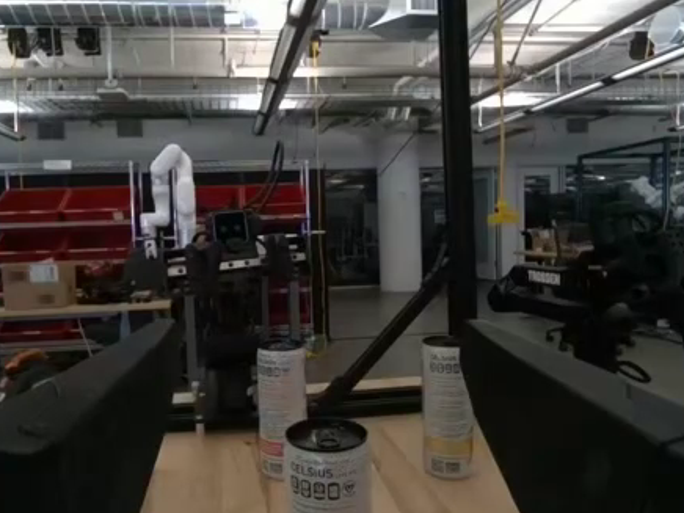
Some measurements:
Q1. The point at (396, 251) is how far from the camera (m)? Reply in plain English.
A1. Its depth is about 5.67 m.

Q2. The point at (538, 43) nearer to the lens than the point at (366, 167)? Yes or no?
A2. Yes

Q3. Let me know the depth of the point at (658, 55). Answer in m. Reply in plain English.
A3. Roughly 4.45 m from the viewpoint.

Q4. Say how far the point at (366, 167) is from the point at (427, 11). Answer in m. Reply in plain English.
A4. About 2.23 m.

